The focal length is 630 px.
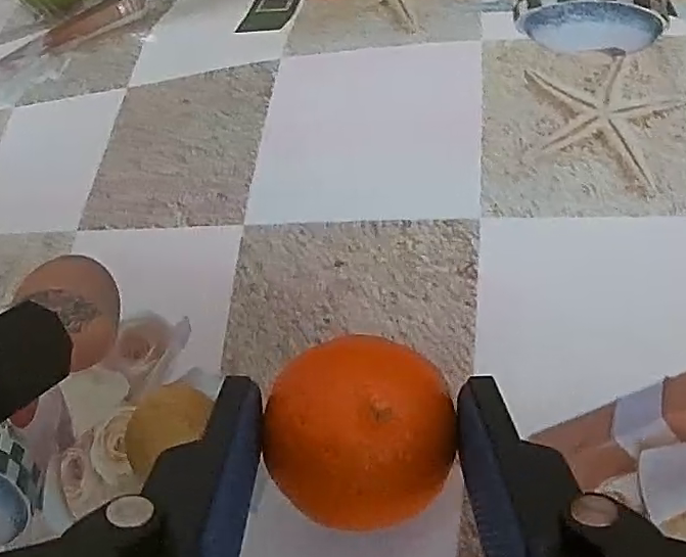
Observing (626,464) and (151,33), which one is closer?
(626,464)

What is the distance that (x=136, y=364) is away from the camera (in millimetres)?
173

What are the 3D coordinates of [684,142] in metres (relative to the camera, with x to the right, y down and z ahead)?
(0.090, -0.035, 0.145)

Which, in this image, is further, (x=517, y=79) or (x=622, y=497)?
(x=517, y=79)

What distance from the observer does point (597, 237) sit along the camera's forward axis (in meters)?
0.144

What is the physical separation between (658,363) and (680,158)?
55 mm

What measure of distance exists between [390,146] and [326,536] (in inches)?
4.12

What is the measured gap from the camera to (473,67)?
0.175 metres

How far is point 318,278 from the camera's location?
0.164 m

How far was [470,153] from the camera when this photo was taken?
0.538 ft

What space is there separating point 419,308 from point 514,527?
0.077m

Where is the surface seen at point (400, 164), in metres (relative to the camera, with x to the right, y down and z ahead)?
(0.016, -0.031, 0.170)

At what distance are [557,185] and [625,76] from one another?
1.67 inches

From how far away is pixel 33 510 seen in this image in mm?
163

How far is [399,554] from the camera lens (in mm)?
130

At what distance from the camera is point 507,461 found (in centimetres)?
9.2

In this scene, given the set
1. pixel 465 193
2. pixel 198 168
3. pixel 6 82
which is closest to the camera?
pixel 465 193
